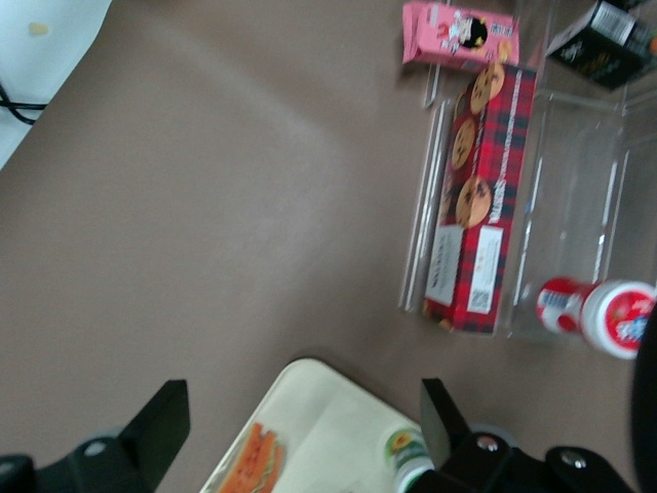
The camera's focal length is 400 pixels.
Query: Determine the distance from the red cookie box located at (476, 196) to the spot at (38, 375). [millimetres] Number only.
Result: 495
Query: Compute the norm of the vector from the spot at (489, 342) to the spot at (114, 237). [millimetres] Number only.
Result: 440
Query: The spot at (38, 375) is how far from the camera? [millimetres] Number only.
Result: 433
